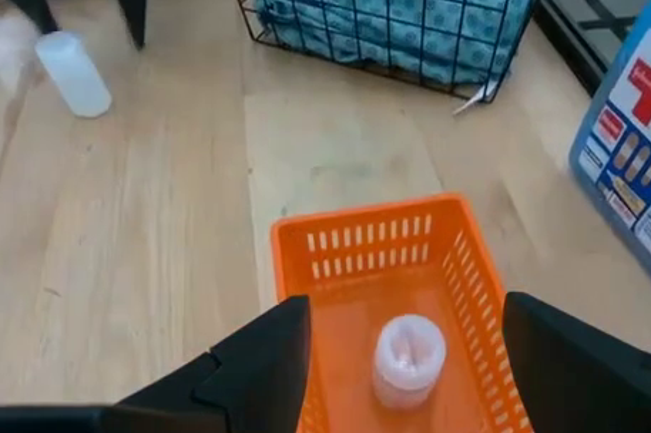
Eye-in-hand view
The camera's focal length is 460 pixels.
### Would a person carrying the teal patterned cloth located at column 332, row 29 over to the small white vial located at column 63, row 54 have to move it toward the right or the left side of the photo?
Left

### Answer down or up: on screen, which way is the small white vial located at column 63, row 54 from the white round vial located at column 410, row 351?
Up

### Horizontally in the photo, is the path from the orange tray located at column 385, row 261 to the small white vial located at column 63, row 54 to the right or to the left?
Left

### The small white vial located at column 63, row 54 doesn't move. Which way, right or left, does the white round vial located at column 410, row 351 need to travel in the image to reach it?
Left

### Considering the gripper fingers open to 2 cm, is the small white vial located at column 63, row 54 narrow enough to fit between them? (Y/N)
N

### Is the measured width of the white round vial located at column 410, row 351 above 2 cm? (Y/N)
Y

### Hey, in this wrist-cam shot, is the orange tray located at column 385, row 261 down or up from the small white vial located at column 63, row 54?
Down

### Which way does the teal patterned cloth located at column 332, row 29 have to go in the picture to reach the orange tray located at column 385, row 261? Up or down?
Down

